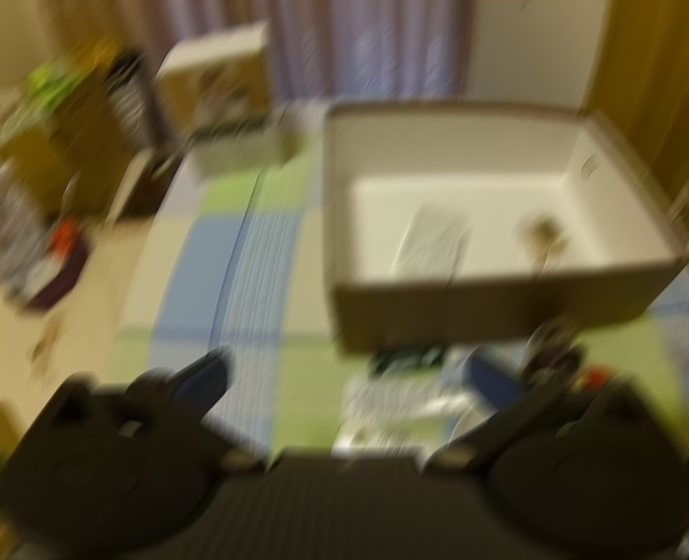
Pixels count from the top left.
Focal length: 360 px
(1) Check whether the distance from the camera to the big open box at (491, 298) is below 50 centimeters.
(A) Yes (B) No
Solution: A
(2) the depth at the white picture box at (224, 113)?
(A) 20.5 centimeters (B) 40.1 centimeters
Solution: B
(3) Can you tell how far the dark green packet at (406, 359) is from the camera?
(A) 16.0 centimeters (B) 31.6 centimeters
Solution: B
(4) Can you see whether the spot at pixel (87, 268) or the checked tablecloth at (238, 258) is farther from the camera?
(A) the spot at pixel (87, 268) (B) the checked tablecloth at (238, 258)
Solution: A
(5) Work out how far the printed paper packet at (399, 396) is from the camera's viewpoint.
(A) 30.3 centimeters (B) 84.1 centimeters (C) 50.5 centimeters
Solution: A
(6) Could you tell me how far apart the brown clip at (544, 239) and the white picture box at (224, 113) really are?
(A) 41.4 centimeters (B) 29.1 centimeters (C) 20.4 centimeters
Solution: A
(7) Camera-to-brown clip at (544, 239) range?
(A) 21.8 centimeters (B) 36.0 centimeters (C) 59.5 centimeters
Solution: B
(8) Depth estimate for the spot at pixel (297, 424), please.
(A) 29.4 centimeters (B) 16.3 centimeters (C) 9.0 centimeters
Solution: A
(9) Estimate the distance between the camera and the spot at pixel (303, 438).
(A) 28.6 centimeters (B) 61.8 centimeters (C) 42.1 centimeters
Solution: A
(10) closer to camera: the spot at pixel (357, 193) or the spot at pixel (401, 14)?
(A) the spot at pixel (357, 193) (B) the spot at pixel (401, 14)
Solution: A
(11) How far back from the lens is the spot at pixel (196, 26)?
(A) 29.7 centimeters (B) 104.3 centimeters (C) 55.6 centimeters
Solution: B
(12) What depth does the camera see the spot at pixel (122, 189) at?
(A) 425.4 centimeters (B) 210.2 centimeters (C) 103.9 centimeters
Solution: C
